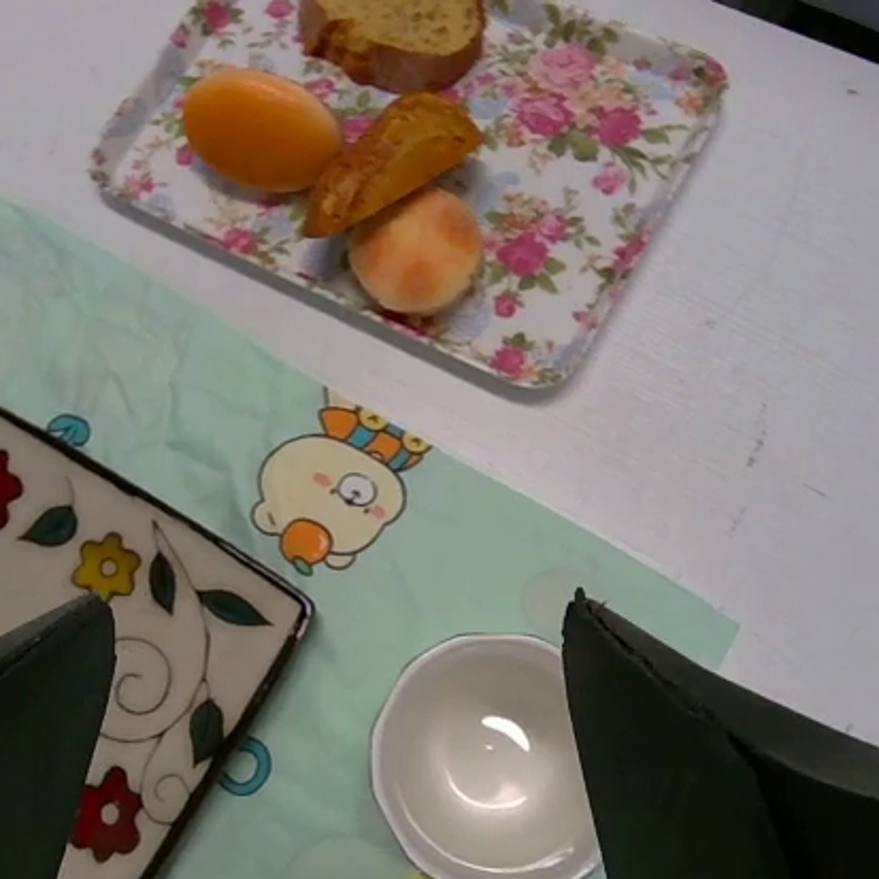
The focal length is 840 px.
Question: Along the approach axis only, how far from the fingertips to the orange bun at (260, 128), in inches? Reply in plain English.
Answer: Measured along the approach axis, the fingertips are short of the orange bun at (260, 128) by 13.2 in.

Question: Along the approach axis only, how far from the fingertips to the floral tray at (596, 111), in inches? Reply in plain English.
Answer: Measured along the approach axis, the fingertips are short of the floral tray at (596, 111) by 14.6 in.

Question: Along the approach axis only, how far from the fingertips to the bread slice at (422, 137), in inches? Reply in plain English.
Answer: Measured along the approach axis, the fingertips are short of the bread slice at (422, 137) by 12.1 in.

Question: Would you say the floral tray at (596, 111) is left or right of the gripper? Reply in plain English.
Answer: To grasp the floral tray at (596, 111), the jaws have to slide right.

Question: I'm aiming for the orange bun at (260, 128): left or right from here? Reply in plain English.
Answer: Relative to my fingers, the orange bun at (260, 128) is on my left.

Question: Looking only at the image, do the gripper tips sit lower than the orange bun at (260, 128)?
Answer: Yes.

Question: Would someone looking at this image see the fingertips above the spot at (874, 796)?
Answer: Yes.

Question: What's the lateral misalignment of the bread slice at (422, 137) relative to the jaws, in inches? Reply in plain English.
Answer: I need to move sideways to line up with the bread slice at (422, 137), and the move is 1.1 in to the right.

